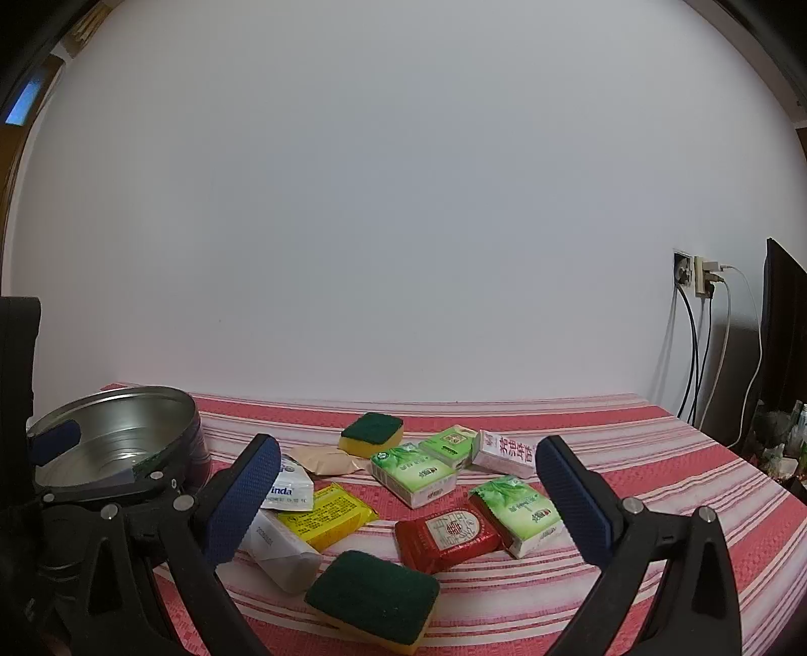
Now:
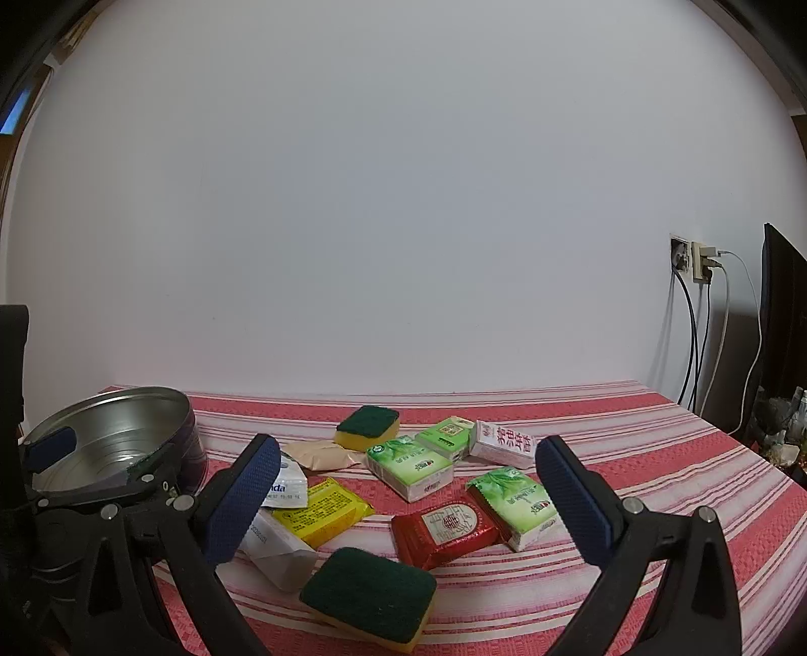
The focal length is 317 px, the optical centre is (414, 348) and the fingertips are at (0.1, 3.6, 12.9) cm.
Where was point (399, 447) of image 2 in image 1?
[403, 454]
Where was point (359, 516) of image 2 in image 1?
[363, 521]
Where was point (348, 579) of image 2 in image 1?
[353, 582]
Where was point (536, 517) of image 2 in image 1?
[537, 525]
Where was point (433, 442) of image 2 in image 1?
[437, 451]
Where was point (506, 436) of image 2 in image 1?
[508, 446]
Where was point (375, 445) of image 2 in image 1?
[379, 452]
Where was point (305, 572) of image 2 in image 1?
[310, 575]
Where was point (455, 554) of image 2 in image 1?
[458, 560]
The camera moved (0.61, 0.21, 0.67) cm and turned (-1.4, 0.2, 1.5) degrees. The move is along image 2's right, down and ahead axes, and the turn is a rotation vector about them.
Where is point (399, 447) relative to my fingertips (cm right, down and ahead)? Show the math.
Match in image 1: (403, 454)
Lens distortion: small
Corrected for the turn = (403, 454) rotated by (1.4, -0.2, -1.5) degrees = (405, 446)
Parallax in x = 405 - 399 = 6 px, too small to triangulate
Depth ~ 31.6 cm
Right of the camera ~ -1.5 cm
Down from the camera ~ 10.2 cm
Offset = (right, down, depth) - fingertips = (-1.5, 10.2, 31.6) - (0.1, 3.6, 12.9) = (-1.6, 6.6, 18.7) cm
Would closing now pinch that exact spot? no
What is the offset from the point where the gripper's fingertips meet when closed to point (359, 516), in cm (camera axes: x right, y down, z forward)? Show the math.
Match in image 1: (363, 521)
Lens distortion: too large to triangulate
Depth ~ 24.4 cm
Right of the camera ~ -4.8 cm
Down from the camera ~ 14.6 cm
Offset = (right, down, depth) - fingertips = (-4.8, 14.6, 24.4) - (0.1, 3.6, 12.9) = (-4.9, 11.0, 11.5) cm
Would closing now pinch that exact spot? no
